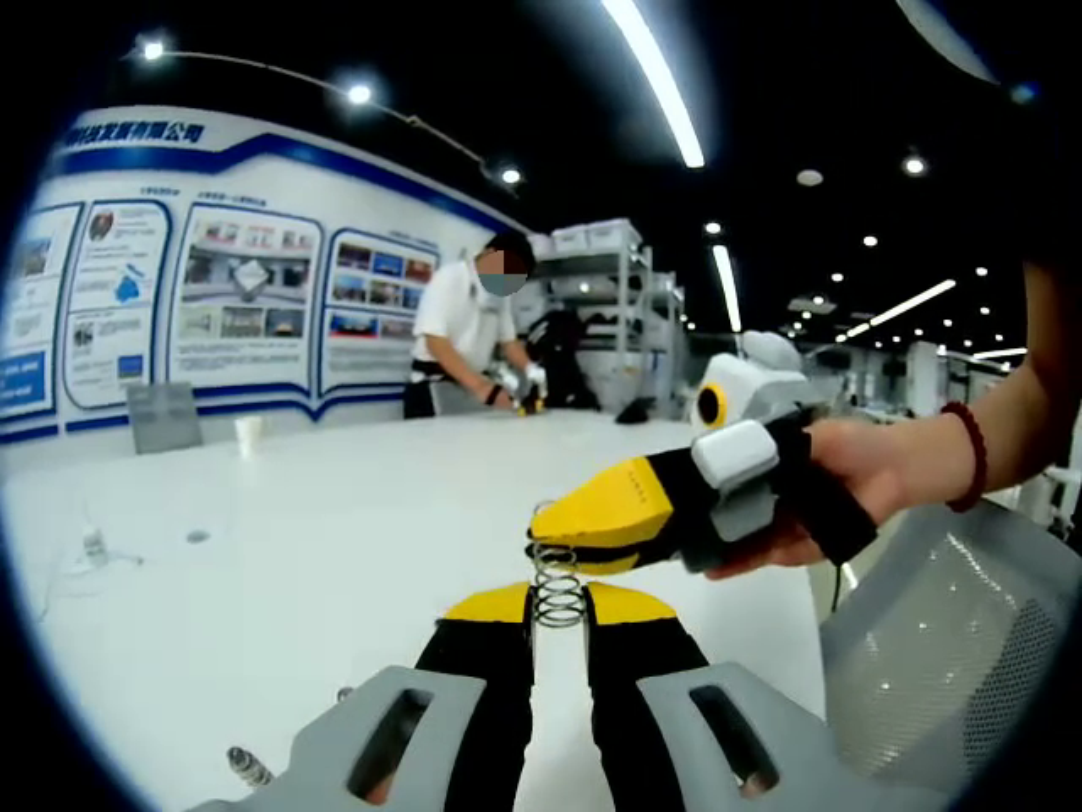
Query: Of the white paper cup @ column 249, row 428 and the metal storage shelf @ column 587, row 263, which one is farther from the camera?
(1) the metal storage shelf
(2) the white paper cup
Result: 1
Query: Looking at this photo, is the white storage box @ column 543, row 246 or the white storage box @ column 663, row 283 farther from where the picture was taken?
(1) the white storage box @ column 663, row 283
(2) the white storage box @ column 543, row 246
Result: 1
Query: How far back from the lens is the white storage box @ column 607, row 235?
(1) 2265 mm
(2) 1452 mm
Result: 1
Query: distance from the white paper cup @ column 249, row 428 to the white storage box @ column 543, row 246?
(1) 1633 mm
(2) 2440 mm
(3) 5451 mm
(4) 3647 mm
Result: 2
